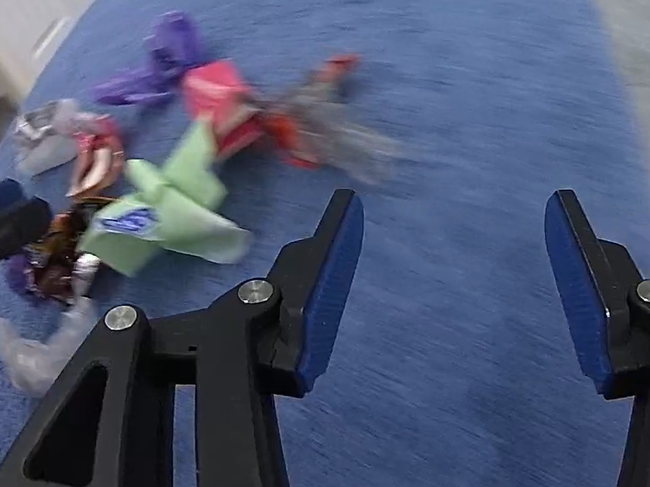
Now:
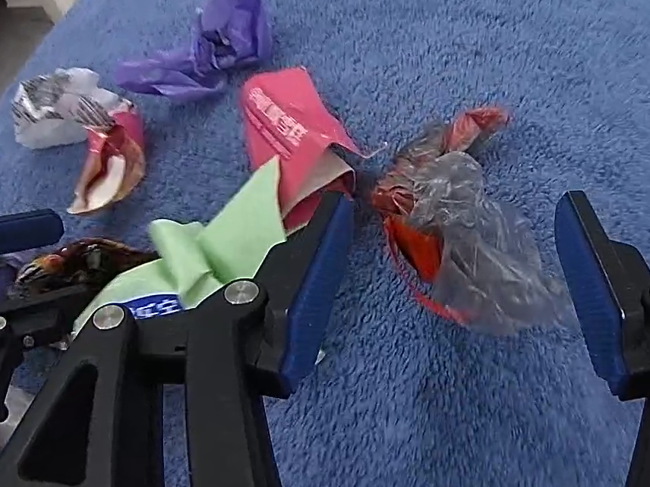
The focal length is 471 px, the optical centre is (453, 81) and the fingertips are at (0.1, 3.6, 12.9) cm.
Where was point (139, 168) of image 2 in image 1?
[119, 159]
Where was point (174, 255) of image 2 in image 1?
[145, 179]
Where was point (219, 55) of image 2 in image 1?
[168, 68]
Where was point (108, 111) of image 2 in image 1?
[91, 124]
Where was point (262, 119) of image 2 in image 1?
[199, 95]
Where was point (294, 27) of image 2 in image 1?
[220, 42]
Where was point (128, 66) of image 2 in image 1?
[102, 88]
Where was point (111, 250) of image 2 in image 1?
[99, 202]
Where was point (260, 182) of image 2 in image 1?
[202, 132]
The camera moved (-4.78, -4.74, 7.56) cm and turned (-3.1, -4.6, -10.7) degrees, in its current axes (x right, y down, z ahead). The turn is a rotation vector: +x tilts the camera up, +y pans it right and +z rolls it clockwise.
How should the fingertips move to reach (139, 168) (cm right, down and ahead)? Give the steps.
Match in image 1: (119, 159)
Lens distortion: too large to triangulate
Depth ≈ 19.2 cm
Right of the camera ≈ -15.5 cm
Down from the camera ≈ 4.3 cm
From the fingertips = (right, down, depth) − fingertips = (-15.5, 4.3, 19.2) − (0.1, 3.6, 12.9) = (-15.6, 0.7, 6.3) cm
Would closing now pinch that exact spot? no
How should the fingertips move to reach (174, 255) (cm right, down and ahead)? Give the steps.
Match in image 1: (145, 179)
Lens distortion: too large to triangulate
Depth ≈ 12.6 cm
Right of the camera ≈ -9.1 cm
Down from the camera ≈ 5.7 cm
From the fingertips = (right, down, depth) − fingertips = (-9.1, 5.7, 12.6) − (0.1, 3.6, 12.9) = (-9.2, 2.1, -0.3) cm
Would closing now pinch that exact spot? no
